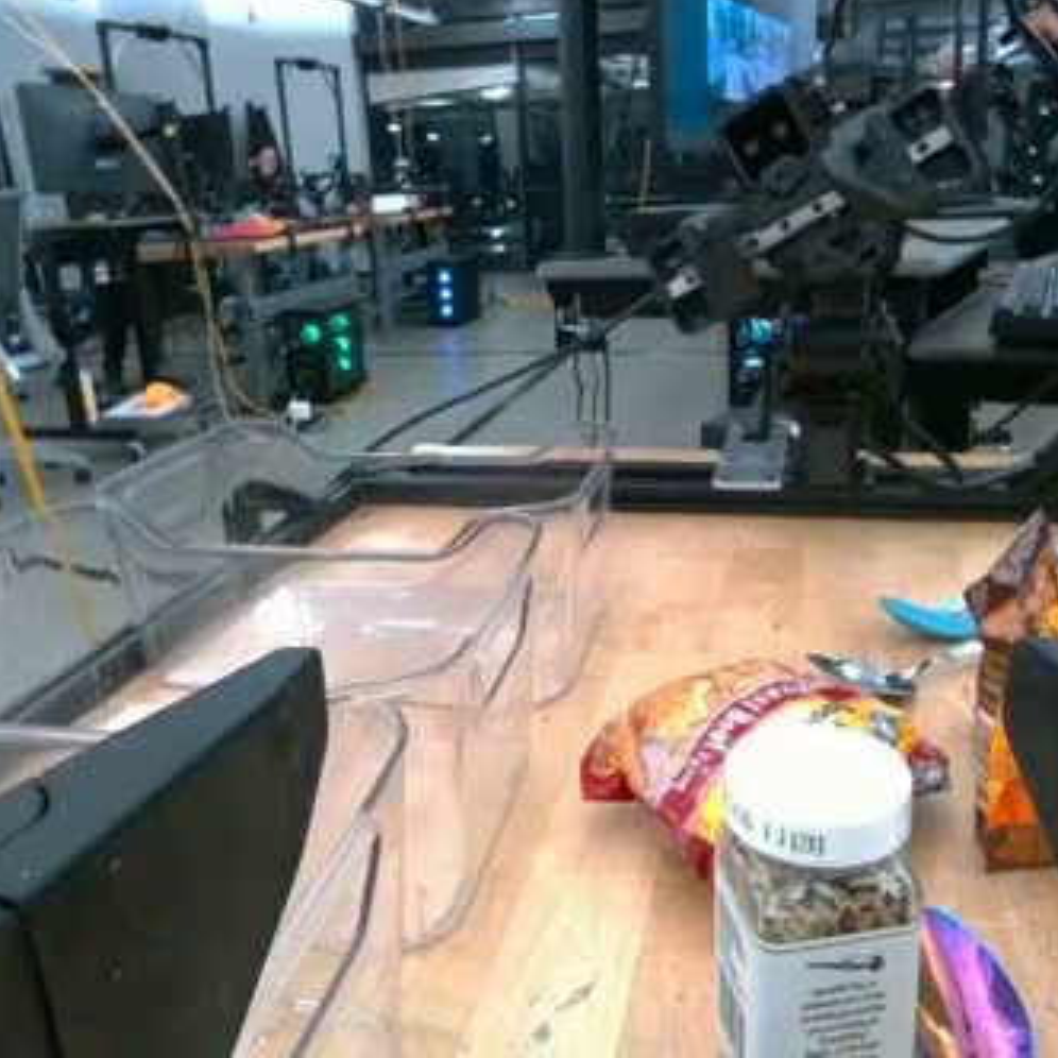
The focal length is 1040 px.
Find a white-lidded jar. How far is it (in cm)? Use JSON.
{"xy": [820, 897], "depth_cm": 23.9}
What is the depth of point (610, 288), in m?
1.185
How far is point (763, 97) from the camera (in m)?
0.580
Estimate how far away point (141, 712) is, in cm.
52.2
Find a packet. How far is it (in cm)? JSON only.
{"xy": [664, 740], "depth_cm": 40.9}
